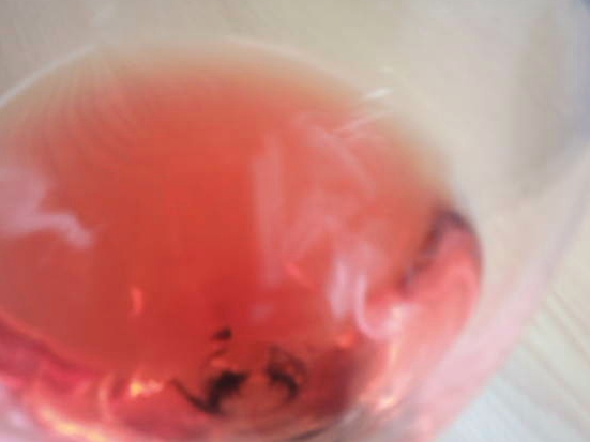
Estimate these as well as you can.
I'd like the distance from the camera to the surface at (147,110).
14.0in
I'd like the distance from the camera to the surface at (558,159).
13.8in
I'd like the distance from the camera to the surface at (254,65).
15.8in
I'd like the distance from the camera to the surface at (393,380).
9.1in
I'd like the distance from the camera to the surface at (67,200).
11.7in
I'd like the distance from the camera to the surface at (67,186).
12.0in
